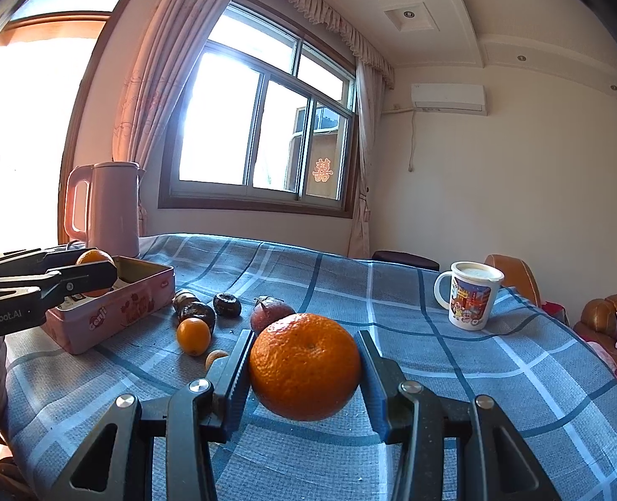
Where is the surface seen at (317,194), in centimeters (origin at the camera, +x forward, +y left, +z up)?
(230.1, -7.9, 51.0)

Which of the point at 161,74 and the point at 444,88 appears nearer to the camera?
the point at 161,74

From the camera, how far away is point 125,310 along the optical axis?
0.776 ft

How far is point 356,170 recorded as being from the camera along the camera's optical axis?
2.45m

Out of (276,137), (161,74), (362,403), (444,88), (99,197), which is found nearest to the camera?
(362,403)

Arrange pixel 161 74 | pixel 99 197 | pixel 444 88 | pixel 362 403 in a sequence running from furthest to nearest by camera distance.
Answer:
1. pixel 444 88
2. pixel 161 74
3. pixel 99 197
4. pixel 362 403

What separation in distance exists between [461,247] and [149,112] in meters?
2.54

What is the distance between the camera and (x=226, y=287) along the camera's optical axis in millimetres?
422

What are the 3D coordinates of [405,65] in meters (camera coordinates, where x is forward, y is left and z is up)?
(2.241, -1.111, 2.140)

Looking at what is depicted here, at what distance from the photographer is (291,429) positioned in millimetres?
150

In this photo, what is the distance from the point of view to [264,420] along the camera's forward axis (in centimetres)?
15.5

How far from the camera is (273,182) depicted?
1.86 meters

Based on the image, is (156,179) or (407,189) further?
(407,189)

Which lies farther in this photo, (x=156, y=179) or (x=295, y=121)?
(x=295, y=121)

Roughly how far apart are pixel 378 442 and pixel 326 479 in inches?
1.86

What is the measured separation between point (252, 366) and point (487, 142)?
2688mm

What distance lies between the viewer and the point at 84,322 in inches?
6.91

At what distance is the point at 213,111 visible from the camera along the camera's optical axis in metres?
1.34

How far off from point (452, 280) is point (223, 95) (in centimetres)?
161.3

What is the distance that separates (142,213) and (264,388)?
1.20 meters

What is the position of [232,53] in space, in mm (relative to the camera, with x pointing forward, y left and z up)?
(1250, 472, 1283)

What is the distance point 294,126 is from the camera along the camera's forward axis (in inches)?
74.64

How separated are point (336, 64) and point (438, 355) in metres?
2.56
